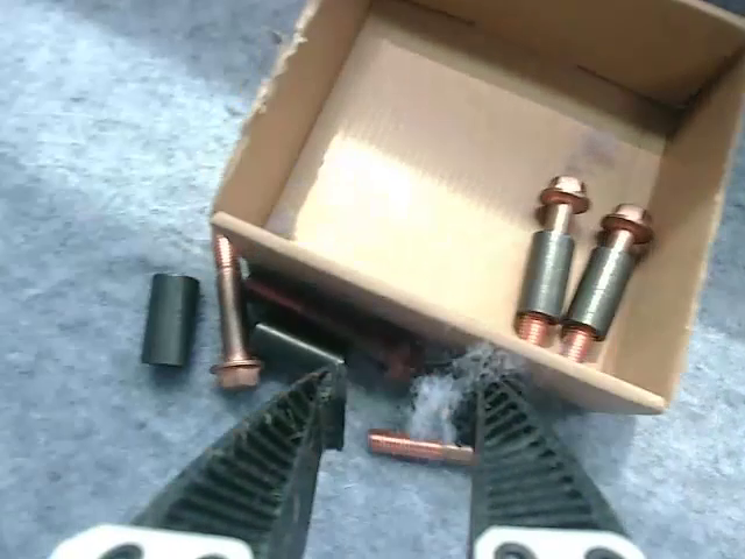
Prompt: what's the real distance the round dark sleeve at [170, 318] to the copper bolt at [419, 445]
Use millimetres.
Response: 103

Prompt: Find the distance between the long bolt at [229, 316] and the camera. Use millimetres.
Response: 200

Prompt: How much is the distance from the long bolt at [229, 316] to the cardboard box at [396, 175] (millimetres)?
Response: 91

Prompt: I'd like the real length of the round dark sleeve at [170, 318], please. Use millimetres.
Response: 33

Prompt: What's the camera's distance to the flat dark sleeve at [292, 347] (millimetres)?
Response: 194

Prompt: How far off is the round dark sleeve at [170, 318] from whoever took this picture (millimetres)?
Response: 193

